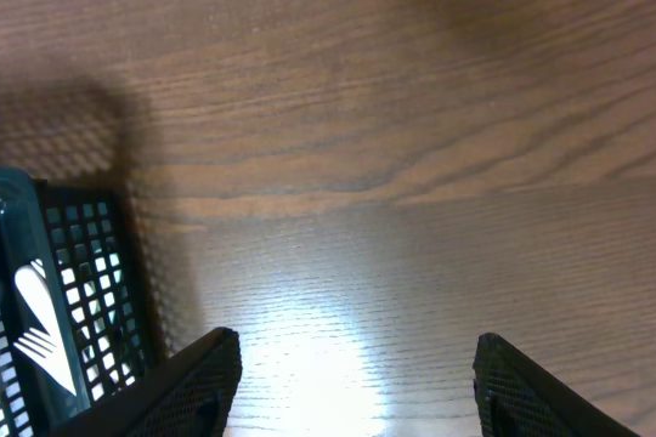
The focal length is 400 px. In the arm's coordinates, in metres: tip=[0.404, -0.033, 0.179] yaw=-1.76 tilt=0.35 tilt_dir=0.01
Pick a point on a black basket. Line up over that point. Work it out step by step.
Black basket: pixel (46, 230)
Going straight down, the gripper lands at: (375, 242)
Offset right in the image ~ -0.178 m
Offset up in the image ~ 0.016 m
Image right, in the arm's axes = (cos(yaw), sin(yaw)) = (cos(-1.76), sin(-1.76)) = (-0.188, -0.982)
Image up, in the arm's axes = (-sin(yaw), cos(yaw)) = (0.982, -0.188)
Move = offset right * image right + offset up * image up = -0.178 * (-0.188, -0.982) + 0.016 * (0.982, -0.188) = (0.049, 0.172) m
Goal = tip + move = (0.404, -0.033) + (0.049, 0.172) = (0.453, 0.139) m
Distance to move = sqrt(0.049**2 + 0.172**2) = 0.179 m
Lined up before the move (within 0.02 m)? 0.179 >= 0.02, so no
